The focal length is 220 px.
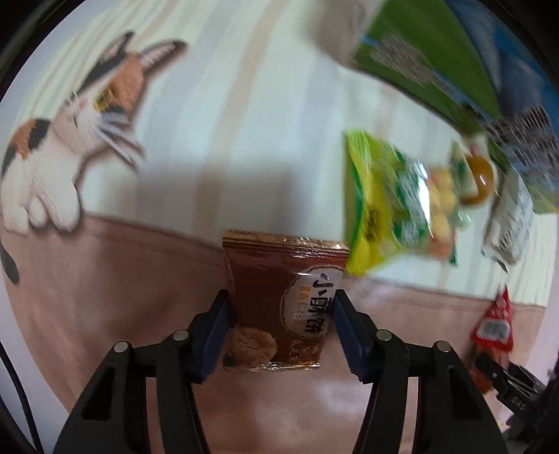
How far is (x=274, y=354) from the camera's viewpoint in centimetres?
9.9

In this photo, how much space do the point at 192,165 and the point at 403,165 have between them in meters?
0.104

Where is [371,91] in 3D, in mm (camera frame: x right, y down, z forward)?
(49, -79, 90)

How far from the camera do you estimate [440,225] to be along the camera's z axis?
99 mm

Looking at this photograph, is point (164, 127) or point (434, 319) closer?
point (164, 127)

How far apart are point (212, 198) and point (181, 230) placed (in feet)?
0.072

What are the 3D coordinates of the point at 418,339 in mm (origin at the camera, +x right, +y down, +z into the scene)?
(88, 67, 105)

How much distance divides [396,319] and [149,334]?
0.139 metres

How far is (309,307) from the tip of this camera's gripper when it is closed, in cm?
4.2

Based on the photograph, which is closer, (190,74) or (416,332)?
(190,74)

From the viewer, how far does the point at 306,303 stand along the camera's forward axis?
90 millimetres

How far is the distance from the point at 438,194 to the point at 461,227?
0.032 meters

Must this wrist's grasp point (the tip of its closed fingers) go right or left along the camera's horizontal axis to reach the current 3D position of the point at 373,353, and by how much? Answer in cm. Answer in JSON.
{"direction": "right", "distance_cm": 3.3}

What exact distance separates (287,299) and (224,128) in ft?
0.264

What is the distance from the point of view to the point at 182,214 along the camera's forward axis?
0.091m

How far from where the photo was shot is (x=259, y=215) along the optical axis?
91 mm

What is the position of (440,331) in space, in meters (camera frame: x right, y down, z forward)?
(0.109, 0.065, 0.106)

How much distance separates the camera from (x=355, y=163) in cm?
9.2

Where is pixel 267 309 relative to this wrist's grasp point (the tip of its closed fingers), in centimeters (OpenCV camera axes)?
(-0.6, -0.3, -4.1)

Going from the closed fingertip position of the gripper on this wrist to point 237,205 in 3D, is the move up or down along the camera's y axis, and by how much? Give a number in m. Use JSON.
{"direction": "up", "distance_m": 0.048}

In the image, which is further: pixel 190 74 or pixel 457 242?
pixel 457 242

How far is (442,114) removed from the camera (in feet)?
0.314

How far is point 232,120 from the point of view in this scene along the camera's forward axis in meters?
0.085

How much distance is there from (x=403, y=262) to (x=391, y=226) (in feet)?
0.077

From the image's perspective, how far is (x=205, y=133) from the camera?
8.5 cm
